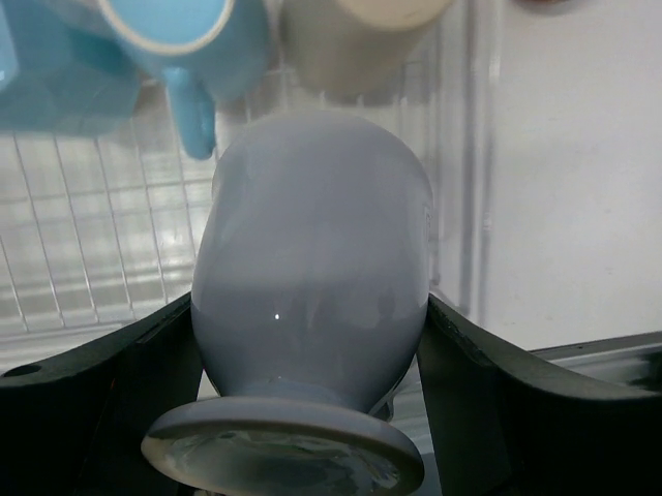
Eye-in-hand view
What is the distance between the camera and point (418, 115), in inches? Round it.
Somewhere near 13 inches.
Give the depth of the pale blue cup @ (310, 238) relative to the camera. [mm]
About 102 millimeters.
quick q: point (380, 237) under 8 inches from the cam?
yes
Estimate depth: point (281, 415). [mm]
Roughly 73 millimeters from the viewpoint.
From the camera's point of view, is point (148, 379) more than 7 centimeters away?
yes
